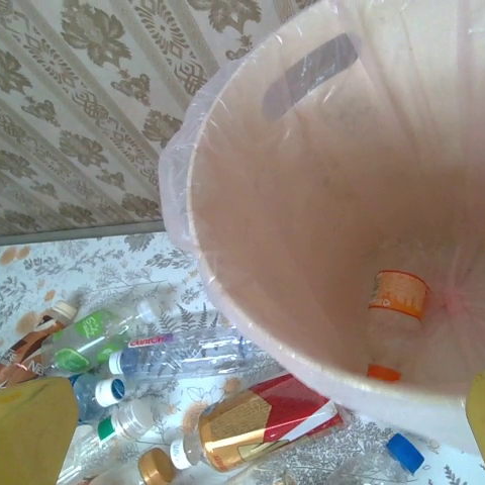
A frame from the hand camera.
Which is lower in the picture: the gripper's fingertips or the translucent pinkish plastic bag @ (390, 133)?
The gripper's fingertips

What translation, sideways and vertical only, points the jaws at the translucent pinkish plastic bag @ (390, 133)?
Right 10.6 cm / up 1.4 cm

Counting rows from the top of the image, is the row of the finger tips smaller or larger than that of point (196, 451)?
Smaller

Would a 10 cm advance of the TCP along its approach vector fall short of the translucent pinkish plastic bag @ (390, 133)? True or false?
True

